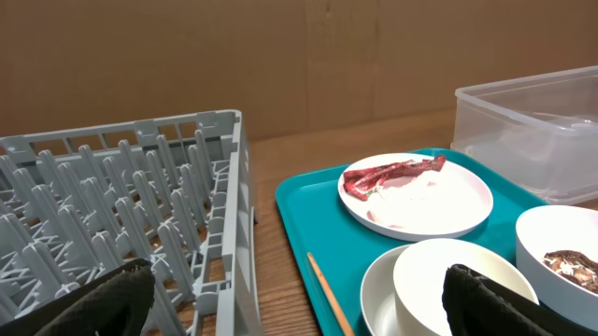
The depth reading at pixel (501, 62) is 673 millimeters.
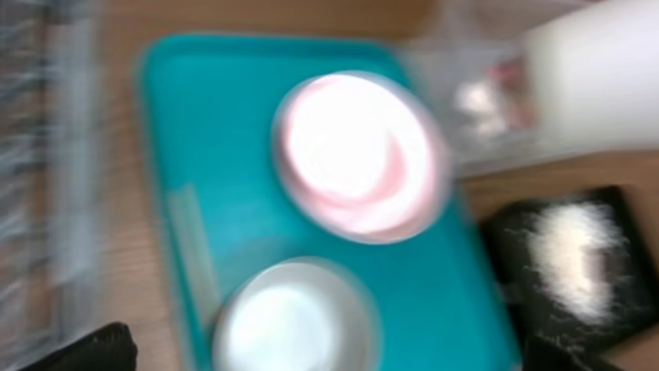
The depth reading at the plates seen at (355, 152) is 429 millimeters.
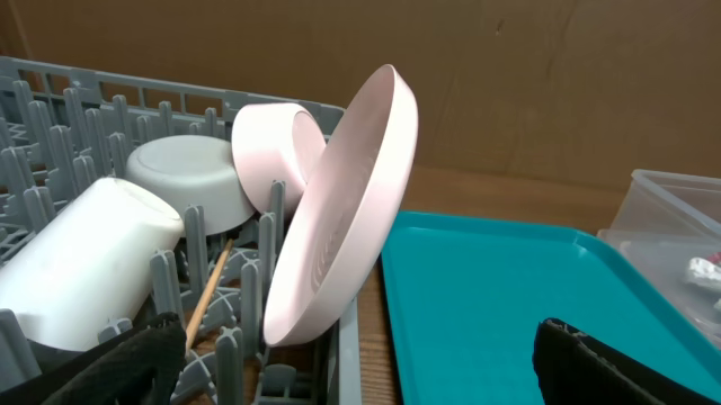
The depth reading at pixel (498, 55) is 541 millimeters.
